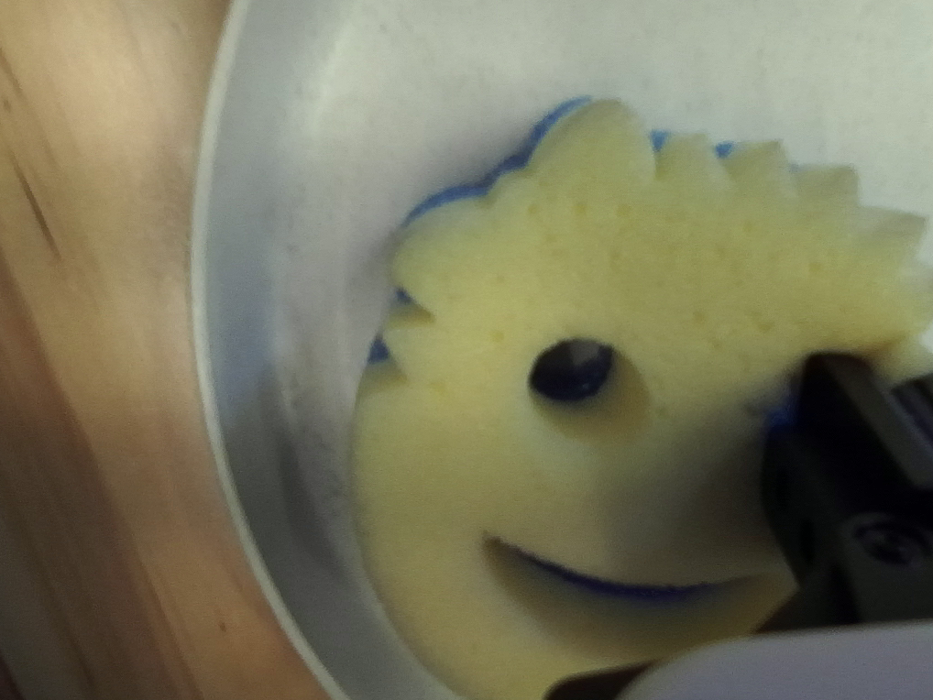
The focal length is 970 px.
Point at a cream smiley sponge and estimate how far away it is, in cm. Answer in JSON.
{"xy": [625, 282], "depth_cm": 14.1}
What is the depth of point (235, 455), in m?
0.16
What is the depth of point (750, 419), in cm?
14.9
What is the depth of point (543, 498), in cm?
15.5
